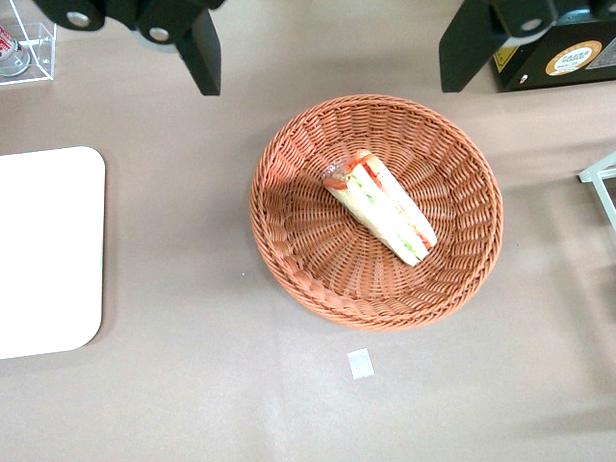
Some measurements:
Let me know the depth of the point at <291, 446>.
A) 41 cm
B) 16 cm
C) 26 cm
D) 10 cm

A) 41 cm

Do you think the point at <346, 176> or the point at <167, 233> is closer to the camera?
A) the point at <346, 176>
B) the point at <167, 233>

A) the point at <346, 176>

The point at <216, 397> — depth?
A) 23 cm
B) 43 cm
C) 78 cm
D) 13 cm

B) 43 cm

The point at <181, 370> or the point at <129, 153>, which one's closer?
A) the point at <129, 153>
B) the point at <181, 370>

B) the point at <181, 370>

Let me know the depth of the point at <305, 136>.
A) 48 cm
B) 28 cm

A) 48 cm

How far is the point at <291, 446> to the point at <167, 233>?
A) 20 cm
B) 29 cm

B) 29 cm

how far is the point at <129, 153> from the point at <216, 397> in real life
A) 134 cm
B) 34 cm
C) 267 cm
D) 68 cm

B) 34 cm

